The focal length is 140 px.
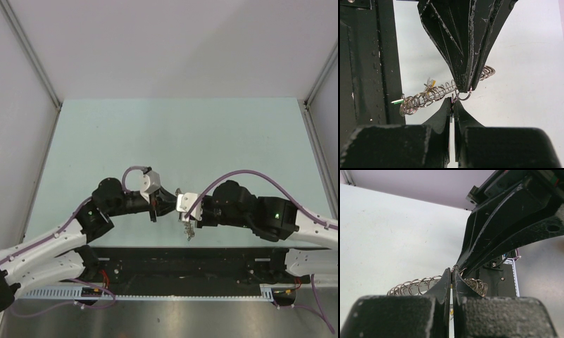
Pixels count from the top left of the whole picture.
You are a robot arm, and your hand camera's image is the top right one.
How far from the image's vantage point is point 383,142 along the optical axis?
32 millimetres

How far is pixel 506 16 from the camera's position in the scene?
0.332 feet

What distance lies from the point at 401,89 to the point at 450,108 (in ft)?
0.876

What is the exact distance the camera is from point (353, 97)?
299 mm

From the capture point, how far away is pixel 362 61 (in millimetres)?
309

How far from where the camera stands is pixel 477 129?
3.4cm

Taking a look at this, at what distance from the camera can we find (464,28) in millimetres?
94

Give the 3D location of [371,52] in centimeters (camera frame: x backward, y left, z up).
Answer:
(-31.7, 19.3, 7.6)

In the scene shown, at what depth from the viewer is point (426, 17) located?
120 millimetres

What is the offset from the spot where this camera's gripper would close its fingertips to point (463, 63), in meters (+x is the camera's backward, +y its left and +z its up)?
(0.037, -0.009, 0.035)

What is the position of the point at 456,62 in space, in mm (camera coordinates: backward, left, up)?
(-118, -3, 19)

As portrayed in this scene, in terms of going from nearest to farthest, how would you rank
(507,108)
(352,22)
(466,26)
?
(466,26), (352,22), (507,108)

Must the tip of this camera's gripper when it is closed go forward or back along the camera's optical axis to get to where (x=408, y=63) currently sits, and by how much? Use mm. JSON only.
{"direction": "forward", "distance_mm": 202}

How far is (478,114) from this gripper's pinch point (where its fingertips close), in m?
0.288

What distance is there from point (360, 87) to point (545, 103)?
61.7cm

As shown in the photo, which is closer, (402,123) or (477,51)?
(477,51)

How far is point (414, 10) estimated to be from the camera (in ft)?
1.202

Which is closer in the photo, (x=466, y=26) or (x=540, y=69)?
(x=466, y=26)

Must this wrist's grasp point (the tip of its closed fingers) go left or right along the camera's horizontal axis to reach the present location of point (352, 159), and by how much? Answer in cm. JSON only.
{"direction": "left", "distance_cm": 2.1}

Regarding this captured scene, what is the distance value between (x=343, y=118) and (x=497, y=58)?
44.5 centimetres

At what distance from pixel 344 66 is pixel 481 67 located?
1.040 feet

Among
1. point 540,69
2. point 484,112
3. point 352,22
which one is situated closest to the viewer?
point 352,22

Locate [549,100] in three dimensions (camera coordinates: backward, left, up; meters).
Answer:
(-0.539, -0.380, -0.063)

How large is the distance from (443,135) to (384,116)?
0.327m

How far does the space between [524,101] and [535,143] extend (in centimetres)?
51.9

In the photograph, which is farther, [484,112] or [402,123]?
[484,112]

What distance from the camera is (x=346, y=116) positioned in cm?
29.0
